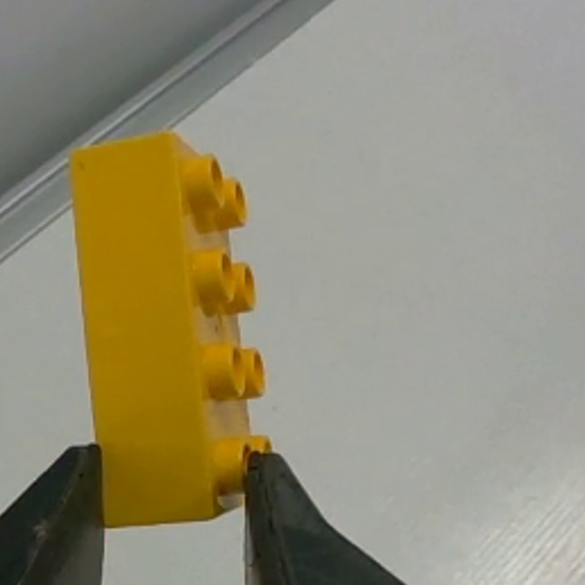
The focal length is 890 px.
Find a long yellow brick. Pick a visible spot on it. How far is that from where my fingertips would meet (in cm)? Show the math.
Where the fingertips would meet: at (170, 472), depth ≈ 14.9 cm
Long yellow brick: at (148, 329), depth ≈ 14.5 cm
Forward = object depth − fingertip depth = 14.5 − 14.9 = -0.4 cm
Right of the fingertips ≈ -0.3 cm
Down from the fingertips ≈ -2.4 cm
Total distance = √(forward² + right² + down²) = √((-0.4)² + (-0.3)² + (-2.4)²) = 2.5 cm
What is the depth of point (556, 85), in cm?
55.8
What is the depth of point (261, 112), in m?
0.567
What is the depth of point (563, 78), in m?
0.561
